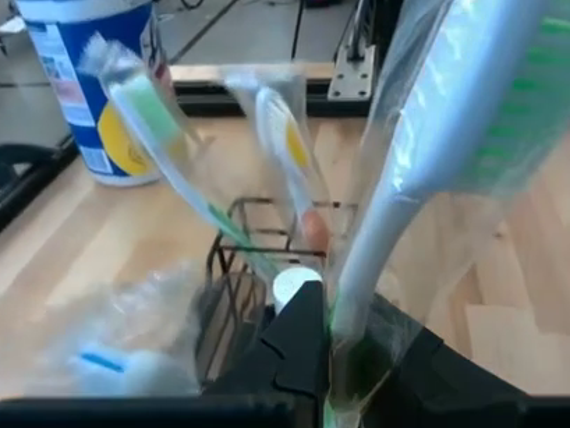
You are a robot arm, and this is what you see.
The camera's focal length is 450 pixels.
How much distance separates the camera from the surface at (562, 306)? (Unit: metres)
0.295 metres.
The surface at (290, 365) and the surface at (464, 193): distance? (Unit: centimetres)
3.5 centimetres.
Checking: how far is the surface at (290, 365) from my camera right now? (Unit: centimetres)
6.6 centimetres.
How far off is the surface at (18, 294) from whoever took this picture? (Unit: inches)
13.9 inches.
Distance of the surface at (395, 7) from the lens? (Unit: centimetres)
44.7 centimetres.
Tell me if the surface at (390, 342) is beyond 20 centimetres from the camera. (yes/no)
No.
